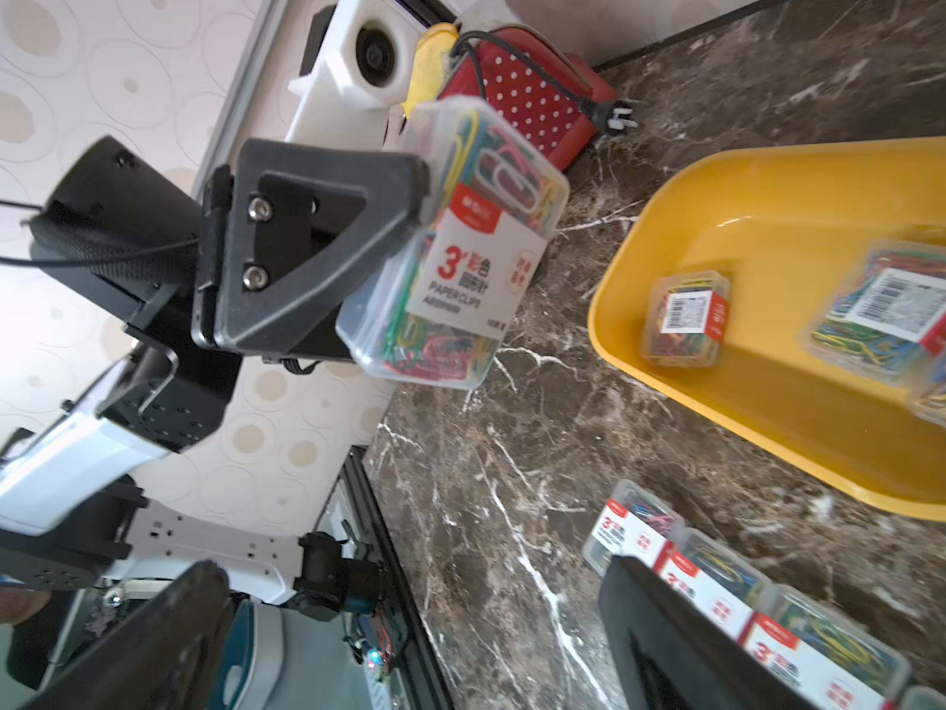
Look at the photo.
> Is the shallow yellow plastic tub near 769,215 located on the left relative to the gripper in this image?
no
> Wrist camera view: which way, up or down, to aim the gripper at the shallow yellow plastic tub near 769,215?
up
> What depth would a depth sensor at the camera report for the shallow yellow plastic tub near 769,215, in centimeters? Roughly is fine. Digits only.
30
